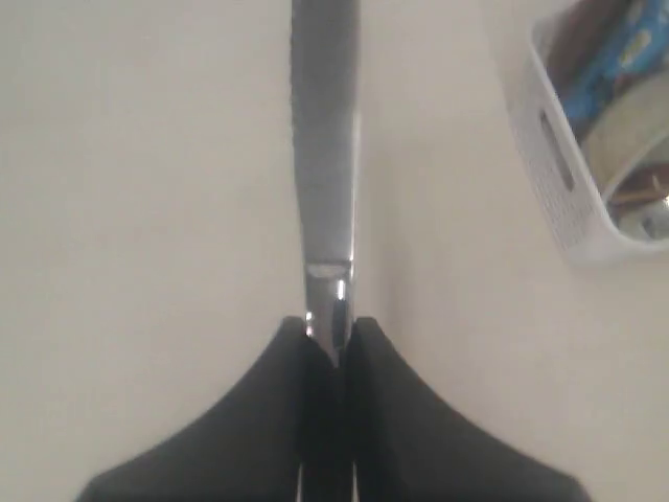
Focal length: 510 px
In the real scene, the spot at (641, 258) and the spot at (517, 64) are separated by 17.3 cm, point to point.
Checking the spot at (663, 18) against the spot at (71, 214), the one with less depth is the spot at (663, 18).
The camera is separated from the spot at (201, 95) by 43.8 cm.
The spot at (517, 64) sits deeper in the scene than the spot at (641, 258), by 6.1 cm.
The camera depth at the spot at (167, 156) is 42.2 cm.
The estimated depth of the spot at (262, 282) from the camera is 37.5 cm.
